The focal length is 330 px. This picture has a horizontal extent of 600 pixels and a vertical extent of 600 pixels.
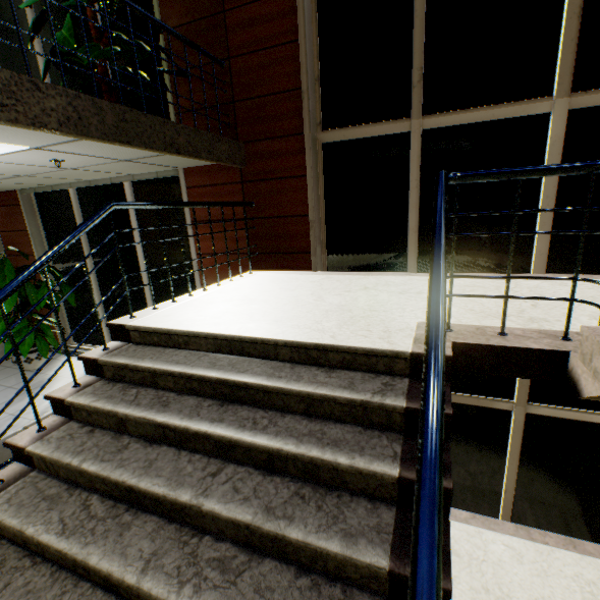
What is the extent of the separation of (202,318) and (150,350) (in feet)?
1.53

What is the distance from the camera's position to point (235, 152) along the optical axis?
14.1 ft

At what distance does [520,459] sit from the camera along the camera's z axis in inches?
171

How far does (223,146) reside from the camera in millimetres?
4046

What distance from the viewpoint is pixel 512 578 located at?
3780 millimetres

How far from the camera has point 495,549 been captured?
4107 mm

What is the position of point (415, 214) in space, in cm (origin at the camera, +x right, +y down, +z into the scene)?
(142, -105, 399)

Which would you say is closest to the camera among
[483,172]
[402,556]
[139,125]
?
[402,556]

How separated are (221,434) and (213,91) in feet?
14.7

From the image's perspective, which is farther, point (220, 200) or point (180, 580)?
point (220, 200)

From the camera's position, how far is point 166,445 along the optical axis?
6.65 feet

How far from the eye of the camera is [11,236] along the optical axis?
694cm

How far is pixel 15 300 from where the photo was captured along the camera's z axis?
540 cm

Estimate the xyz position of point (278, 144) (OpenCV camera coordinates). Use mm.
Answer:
(-277, -2037, 4286)

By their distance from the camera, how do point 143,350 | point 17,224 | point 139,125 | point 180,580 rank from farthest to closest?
point 17,224 > point 139,125 > point 143,350 > point 180,580

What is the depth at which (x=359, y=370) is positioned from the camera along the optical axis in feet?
6.74

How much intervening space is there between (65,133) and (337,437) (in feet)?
9.10

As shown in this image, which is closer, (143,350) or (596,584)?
(143,350)

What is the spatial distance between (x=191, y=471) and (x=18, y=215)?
7.47m

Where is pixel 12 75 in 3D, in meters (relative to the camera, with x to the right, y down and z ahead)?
(-1.78, -1.39, 2.07)

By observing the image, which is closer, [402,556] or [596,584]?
[402,556]

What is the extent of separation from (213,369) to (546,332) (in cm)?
216

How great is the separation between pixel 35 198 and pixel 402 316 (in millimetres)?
7616
